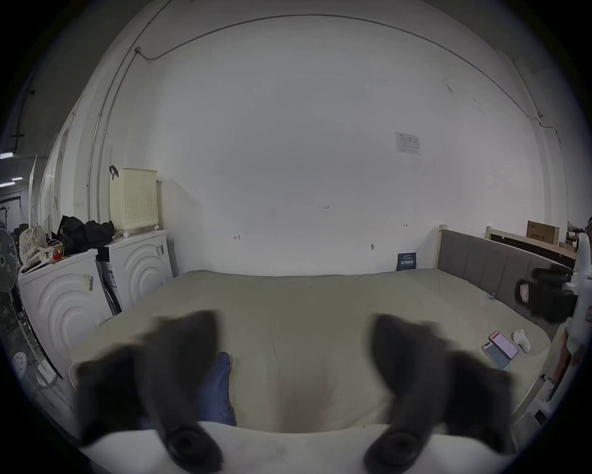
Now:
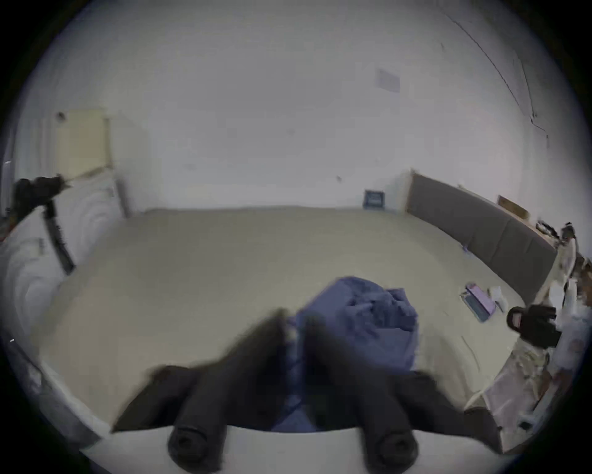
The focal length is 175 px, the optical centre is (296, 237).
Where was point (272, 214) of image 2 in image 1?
[311, 285]
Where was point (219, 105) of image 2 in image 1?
[260, 183]
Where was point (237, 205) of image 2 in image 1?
[279, 274]
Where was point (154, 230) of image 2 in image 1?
[204, 293]
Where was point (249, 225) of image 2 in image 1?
[291, 296]
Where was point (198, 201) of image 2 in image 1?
[243, 268]
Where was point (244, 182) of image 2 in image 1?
[285, 254]
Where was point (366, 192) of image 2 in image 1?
[399, 255]
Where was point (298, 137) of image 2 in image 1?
[331, 211]
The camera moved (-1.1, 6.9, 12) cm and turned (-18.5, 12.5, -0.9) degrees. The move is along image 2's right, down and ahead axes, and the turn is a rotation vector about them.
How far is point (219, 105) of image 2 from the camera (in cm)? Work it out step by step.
Match in image 1: (260, 183)
Lens distortion: too large to triangulate
Depth by eye ≈ 77.7 cm
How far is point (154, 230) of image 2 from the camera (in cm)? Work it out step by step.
Match in image 1: (204, 293)
Lens distortion: too large to triangulate
Depth by eye ≈ 69.9 cm
